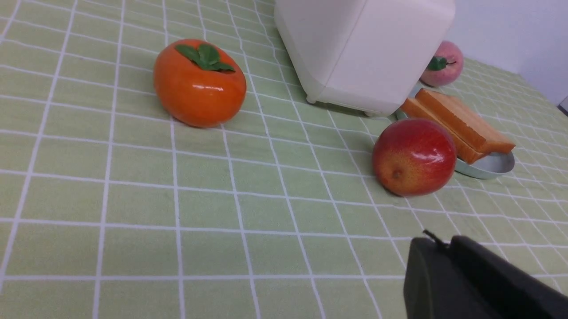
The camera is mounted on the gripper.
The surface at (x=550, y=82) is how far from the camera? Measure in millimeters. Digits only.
1060
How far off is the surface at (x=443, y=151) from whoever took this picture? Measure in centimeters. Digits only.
36.6
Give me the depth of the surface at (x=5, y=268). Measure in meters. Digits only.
0.225
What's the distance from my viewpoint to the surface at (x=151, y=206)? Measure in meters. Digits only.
0.296
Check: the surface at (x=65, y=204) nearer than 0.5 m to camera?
yes
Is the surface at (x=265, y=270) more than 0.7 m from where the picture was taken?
no
